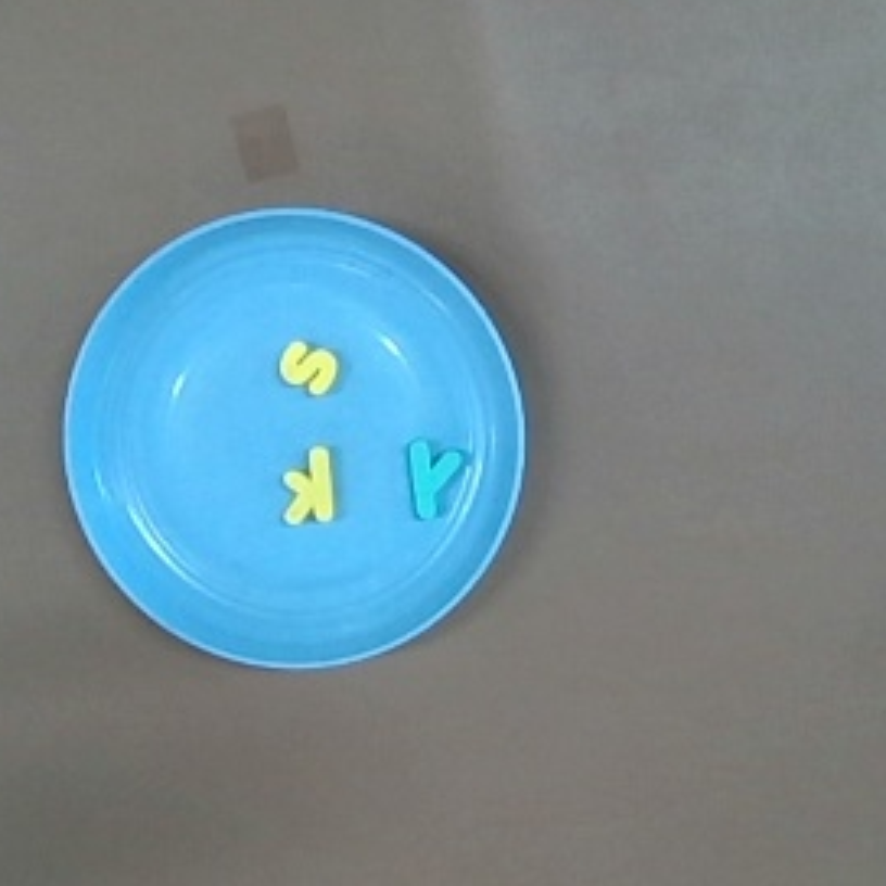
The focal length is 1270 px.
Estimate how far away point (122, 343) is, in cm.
54.5
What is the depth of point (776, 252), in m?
0.549
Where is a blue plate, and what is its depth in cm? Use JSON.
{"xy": [278, 337], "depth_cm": 55.4}
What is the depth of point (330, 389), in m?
0.556
